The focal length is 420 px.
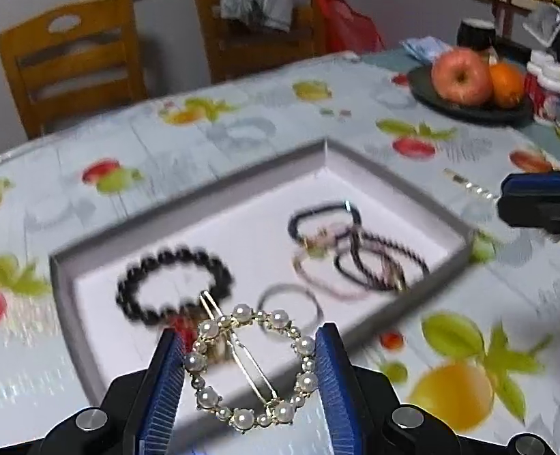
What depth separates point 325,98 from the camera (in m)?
0.612

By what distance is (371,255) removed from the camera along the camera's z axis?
1.133 ft

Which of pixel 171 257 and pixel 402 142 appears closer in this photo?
pixel 171 257

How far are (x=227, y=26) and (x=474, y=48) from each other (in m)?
0.764

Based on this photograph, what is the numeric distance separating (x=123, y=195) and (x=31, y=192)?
0.460ft

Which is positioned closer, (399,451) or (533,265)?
(399,451)

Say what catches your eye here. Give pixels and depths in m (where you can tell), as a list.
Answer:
- round pearl hair clip (250, 371)
- grey tray (395, 180): 0.373 m
- small pin (470, 184): 0.425 m

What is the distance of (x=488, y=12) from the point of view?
3.124ft

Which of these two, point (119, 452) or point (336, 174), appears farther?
point (336, 174)

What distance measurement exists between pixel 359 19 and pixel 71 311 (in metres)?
1.229

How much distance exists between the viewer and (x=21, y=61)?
101.8 centimetres

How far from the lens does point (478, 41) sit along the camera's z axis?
2.372 feet

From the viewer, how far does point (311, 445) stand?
225mm

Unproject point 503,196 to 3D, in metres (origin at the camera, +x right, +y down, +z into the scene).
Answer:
(0.103, -0.015, 0.174)

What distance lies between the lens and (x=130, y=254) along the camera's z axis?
354 mm

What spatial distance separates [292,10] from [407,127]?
2.882 ft

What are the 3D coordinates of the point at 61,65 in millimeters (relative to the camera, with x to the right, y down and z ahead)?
(-627, -475, 1036)

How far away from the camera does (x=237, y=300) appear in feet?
1.031
